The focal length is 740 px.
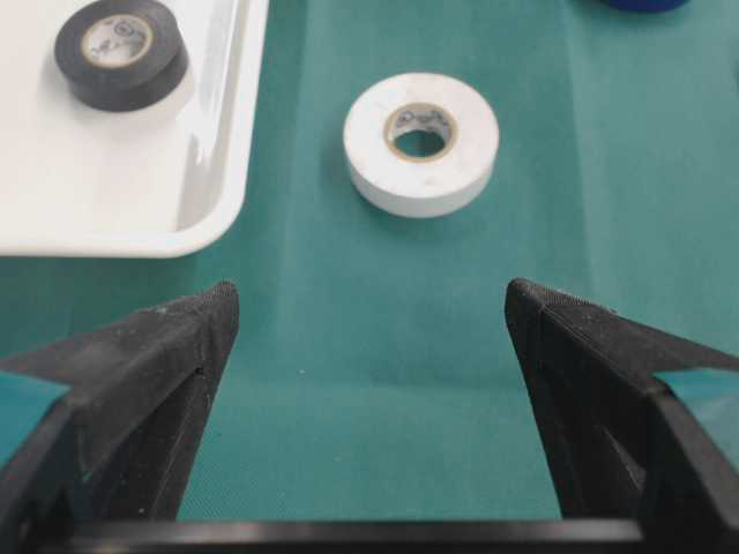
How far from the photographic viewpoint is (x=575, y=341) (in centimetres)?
12.0

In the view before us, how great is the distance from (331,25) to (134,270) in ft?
0.594

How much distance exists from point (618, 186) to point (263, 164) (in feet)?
0.590

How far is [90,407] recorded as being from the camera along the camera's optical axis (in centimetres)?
9.8

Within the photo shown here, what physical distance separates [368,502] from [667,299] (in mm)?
165

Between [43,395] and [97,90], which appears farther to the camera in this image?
[97,90]

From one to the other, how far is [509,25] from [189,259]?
0.729 feet

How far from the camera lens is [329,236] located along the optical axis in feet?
1.183

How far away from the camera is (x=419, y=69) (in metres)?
0.405

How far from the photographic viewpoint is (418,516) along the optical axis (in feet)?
0.986

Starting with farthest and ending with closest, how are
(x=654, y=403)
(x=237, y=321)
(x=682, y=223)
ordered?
(x=682, y=223)
(x=237, y=321)
(x=654, y=403)

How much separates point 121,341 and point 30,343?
0.248 metres

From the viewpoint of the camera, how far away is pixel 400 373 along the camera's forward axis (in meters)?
0.328

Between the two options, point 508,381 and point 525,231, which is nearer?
point 508,381

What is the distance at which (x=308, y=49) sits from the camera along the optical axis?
0.414 metres

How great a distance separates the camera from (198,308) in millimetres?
141

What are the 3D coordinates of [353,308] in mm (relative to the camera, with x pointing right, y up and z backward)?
(-3, -17, -343)

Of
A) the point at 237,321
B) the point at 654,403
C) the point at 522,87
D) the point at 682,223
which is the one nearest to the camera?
the point at 654,403

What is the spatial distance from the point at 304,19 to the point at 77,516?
37.4cm

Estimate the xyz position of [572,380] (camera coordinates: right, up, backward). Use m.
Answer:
(0.036, -0.018, -0.123)

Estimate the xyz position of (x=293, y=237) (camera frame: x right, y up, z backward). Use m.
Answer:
(-0.032, 0.017, -0.361)

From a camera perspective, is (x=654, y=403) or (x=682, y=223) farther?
(x=682, y=223)

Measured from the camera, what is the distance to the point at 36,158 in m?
0.385
